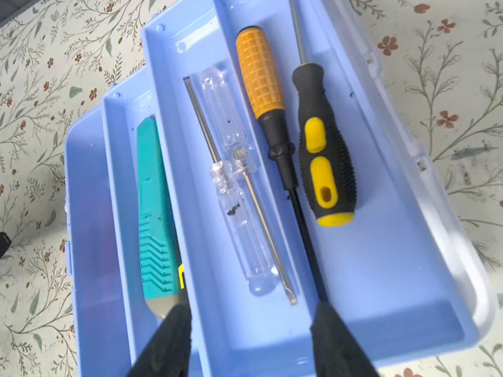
Shift the hand to face the orange-handled screwdriver at (x=260, y=72): how much over and up or down, in cm? Reply in plain English. Roughly 0.6 cm right and 3.8 cm up.
how much left or right till im lined up with the teal cutter
Report lengths in cm. Reply in plain English. About 7.6 cm left.
Tell me the gap between the fingertips and the black-and-yellow screwdriver at (x=325, y=159). Report lengths in cm. Reply in plain English. approx 8.0 cm
How far past the fingertips, in the pointing direction, is the teal cutter, in cm? Reply in plain English. 13.8 cm along the approach axis.
